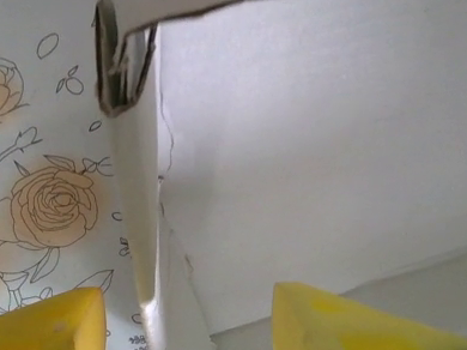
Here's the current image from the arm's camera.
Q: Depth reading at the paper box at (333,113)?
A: 14.9 cm
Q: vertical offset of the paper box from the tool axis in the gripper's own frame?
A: 1.4 cm up
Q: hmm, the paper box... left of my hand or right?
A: right
